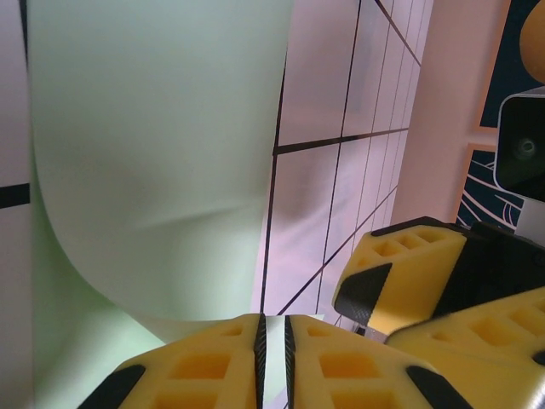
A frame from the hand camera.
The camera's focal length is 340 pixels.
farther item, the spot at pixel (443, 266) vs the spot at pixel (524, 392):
The spot at pixel (443, 266).
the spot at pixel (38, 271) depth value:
7.0 cm.
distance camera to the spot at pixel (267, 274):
17.5 cm.
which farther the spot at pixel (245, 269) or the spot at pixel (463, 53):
The spot at pixel (463, 53).
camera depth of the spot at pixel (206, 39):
9.9 cm.
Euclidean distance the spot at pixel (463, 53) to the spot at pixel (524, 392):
64.0 cm.
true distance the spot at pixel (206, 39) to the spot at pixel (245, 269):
9.5 cm.
